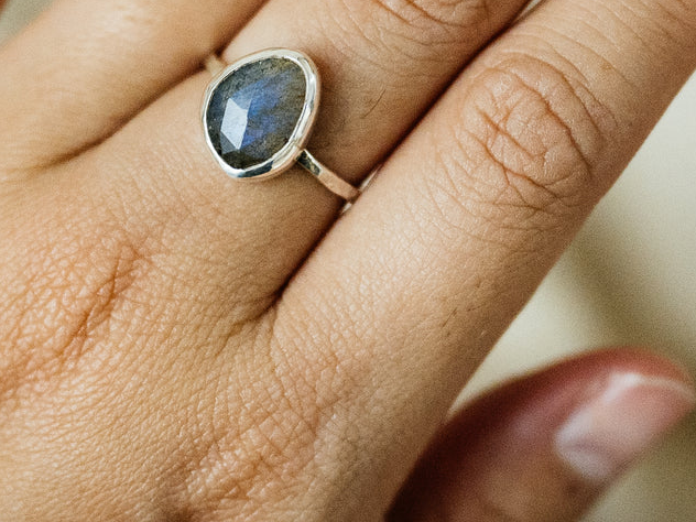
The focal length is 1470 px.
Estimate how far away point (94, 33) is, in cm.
15.7
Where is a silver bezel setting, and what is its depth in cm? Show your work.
Location: (295, 134)
Opposite edges: (245, 177), (295, 51)
Span in the image = √((295 - 245)² + (177 - 51)²) = 136 px
Real span ≈ 1.3 cm
Distance from the camera = focal length × real span / span in the image = 1470 × 1.3 / 136 = 14.1 cm
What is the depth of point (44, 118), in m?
0.16
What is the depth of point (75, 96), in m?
0.16
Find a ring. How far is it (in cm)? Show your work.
Location: (264, 118)
Opposite edges: (214, 54), (346, 202)
Span in the image = √((346 - 214)² + (202 - 54)²) = 198 px
Real span ≈ 1.9 cm
Distance from the camera = focal length × real span / span in the image = 1470 × 1.9 / 198 = 14.1 cm
